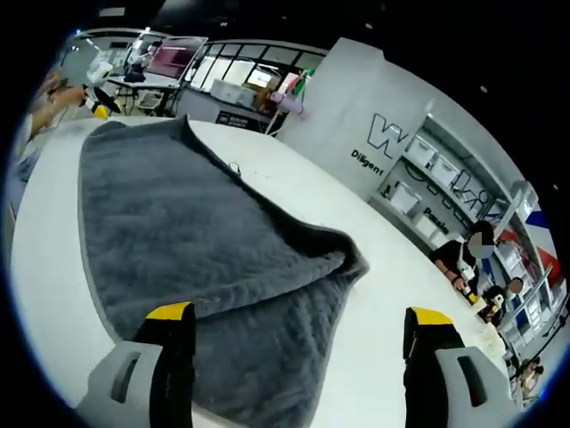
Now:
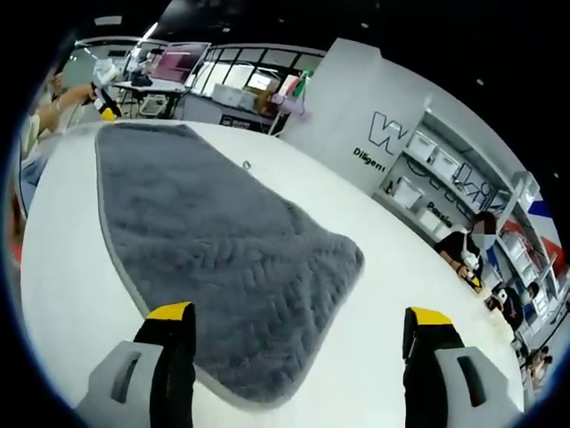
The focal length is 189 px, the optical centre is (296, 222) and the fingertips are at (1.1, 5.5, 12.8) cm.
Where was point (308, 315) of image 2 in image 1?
[311, 344]
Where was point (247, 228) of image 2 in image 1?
[238, 246]
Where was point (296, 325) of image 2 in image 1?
[302, 357]
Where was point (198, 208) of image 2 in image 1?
[185, 222]
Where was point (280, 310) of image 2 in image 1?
[285, 343]
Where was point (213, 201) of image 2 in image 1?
[203, 213]
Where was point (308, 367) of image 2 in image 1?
[317, 396]
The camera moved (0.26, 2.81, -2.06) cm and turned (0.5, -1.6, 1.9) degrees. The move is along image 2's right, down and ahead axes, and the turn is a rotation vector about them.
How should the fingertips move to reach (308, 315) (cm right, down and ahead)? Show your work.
Same point in image 1: (311, 344)
Lens distortion: too large to triangulate
Estimated depth: about 19.2 cm
Right of the camera: about 1.3 cm
Down from the camera: about 10.3 cm
From the fingertips = (right, down, depth) - fingertips = (1.3, 10.3, 19.2) - (1.1, 5.5, 12.8) = (0.2, 4.8, 6.4) cm
Between the fingers? no
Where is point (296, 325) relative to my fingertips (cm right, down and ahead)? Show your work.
Same point in image 1: (302, 357)
Lens distortion: too large to triangulate
Estimated depth: about 17.4 cm
Right of the camera: about 0.0 cm
Down from the camera: about 10.6 cm
From the fingertips = (right, down, depth) - fingertips = (0.0, 10.6, 17.4) - (1.1, 5.5, 12.8) = (-1.1, 5.1, 4.6) cm
Between the fingers? no
